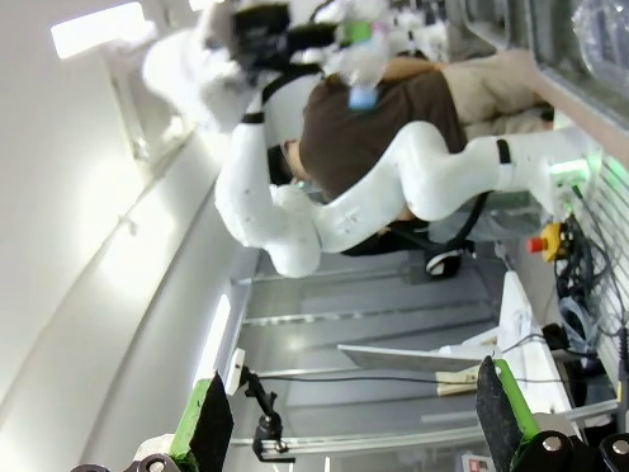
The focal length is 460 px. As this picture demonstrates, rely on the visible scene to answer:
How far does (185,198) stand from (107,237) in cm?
103.0

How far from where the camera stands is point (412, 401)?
3608 mm

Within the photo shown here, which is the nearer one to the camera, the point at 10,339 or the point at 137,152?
the point at 10,339

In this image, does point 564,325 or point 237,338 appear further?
point 237,338

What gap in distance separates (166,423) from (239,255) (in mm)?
1857

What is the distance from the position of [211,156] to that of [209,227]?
65.2 centimetres

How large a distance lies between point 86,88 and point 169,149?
90.8 centimetres

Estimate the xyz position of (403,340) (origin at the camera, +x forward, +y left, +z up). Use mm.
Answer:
(3980, -787, -923)

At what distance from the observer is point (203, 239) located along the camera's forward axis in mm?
3611

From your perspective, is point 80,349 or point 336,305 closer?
point 80,349

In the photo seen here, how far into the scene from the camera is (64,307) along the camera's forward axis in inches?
79.97

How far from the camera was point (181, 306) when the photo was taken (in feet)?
10.272

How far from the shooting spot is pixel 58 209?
2.036 metres

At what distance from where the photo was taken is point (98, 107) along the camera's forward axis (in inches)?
93.38

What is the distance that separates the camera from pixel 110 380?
2267 millimetres

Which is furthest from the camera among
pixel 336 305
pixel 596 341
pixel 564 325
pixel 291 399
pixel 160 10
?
pixel 336 305

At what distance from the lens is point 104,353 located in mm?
2265

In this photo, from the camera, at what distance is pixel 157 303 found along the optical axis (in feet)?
9.345

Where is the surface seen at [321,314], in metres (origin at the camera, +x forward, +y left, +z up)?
(4.294, -0.062, -0.727)

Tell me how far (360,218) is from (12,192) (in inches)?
64.79

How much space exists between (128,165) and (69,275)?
0.842 metres

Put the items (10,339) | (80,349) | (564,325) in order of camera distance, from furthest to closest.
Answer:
(80,349) > (10,339) > (564,325)

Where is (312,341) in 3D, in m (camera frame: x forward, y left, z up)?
(4.096, 0.022, -0.949)
